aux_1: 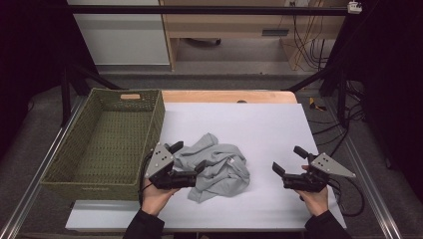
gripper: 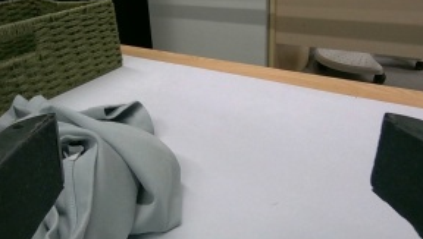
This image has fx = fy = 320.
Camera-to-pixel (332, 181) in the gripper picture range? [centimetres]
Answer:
28.0
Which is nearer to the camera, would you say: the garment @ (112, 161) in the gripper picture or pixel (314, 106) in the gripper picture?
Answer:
garment @ (112, 161) in the gripper picture
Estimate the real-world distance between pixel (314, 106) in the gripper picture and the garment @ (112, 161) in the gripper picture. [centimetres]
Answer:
26.8
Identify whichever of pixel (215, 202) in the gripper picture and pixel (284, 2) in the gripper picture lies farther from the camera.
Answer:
pixel (284, 2) in the gripper picture
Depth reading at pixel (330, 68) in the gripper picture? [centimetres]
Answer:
190.5
